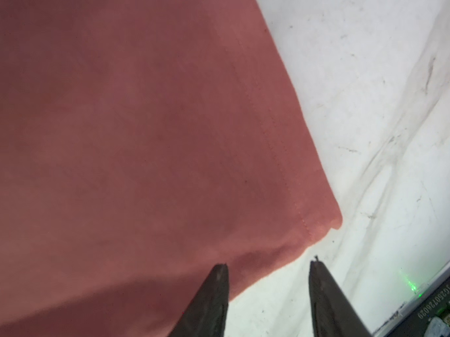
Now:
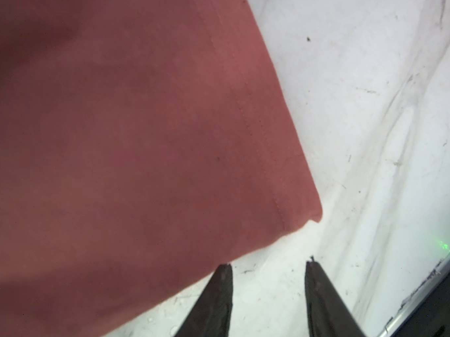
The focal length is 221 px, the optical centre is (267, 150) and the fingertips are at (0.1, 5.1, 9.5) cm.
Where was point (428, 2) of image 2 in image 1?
[416, 69]
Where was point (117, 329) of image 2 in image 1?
out of view
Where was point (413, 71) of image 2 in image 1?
[395, 133]
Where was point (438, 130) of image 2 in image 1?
[414, 187]
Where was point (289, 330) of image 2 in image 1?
out of view
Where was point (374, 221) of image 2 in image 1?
[345, 268]
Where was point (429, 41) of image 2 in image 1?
[413, 105]
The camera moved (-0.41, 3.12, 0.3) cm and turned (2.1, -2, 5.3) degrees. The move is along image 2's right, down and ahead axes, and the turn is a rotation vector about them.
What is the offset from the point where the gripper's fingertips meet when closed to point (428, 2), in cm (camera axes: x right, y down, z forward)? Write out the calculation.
In image 1: (416, 69)
Lens distortion: small
Without the rotation = (416, 69) rotated by (-2.1, 2, -5.3) degrees = (417, 62)
Shift in y = 62 - 2 = 60 px
Pixels from centre = 62 - 150 = -88 px
Depth = (focal length * move down - pixels from centre * move ahead) / shift = (221 * 3.12 - (-88) * 0.3) / 60 = (689.52 - (-26.4)) / 60 = 715.92 / 60 = 11.9 cm
Right of the camera ~ 8.7 cm
Down from the camera ~ -7.5 cm
Offset = (right, down, depth) - fingertips = (8.7, -7.5, 11.9) - (0.1, 5.1, 9.5) = (8.6, -12.6, 2.4) cm
Is that point where the fingertips would close? no
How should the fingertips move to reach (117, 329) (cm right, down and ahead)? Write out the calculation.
In image 1: out of view, so can't triangulate
Estimated depth ~ 10.8 cm
Right of the camera ~ -7.3 cm
Down from the camera ~ 8.2 cm
Offset = (right, down, depth) - fingertips = (-7.3, 8.2, 10.8) - (0.1, 5.1, 9.5) = (-7.4, 3.1, 1.3) cm
Is that point where the fingertips would close? no
